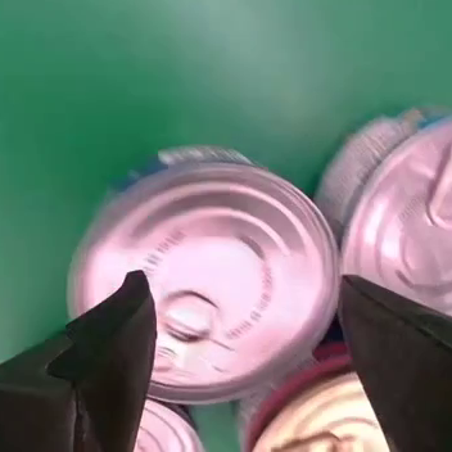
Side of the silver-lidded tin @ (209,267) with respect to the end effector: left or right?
left
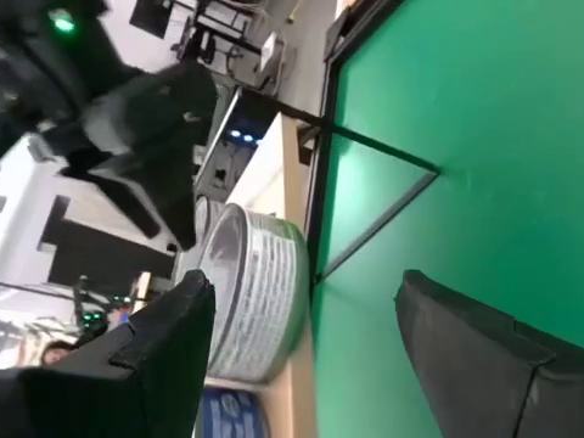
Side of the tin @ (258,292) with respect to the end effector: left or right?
left
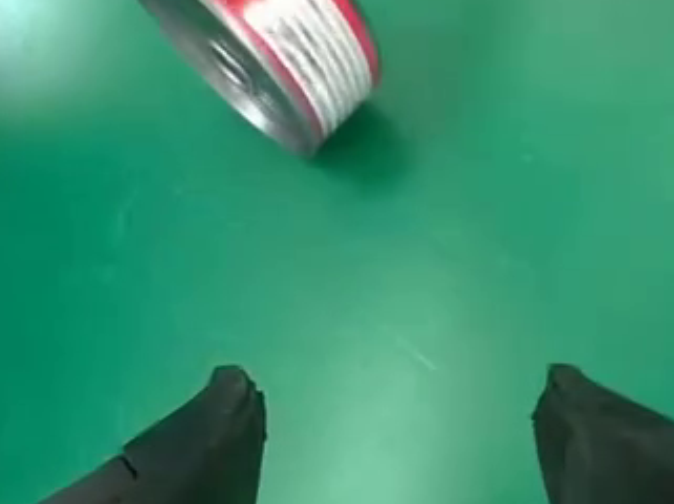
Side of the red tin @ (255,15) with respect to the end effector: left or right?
left
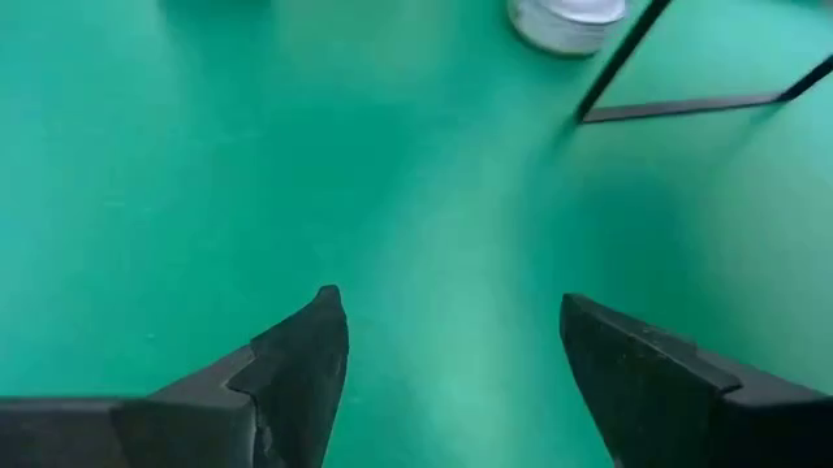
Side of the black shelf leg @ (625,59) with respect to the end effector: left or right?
right
